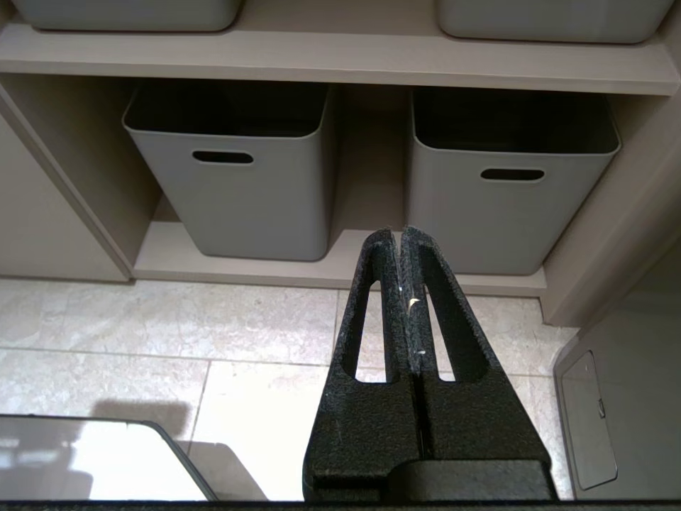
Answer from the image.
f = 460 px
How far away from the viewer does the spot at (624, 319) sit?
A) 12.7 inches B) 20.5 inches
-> B
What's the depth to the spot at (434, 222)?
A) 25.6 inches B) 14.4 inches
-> A
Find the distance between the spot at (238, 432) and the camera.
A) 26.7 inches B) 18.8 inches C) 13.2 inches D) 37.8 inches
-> A
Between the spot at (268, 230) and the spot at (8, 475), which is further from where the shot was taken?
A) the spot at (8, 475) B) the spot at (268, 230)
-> B
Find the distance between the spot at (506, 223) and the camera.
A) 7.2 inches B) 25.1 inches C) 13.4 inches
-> B
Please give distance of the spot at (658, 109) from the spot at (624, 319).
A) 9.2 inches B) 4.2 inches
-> A
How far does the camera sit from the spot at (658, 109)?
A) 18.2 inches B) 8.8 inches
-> A
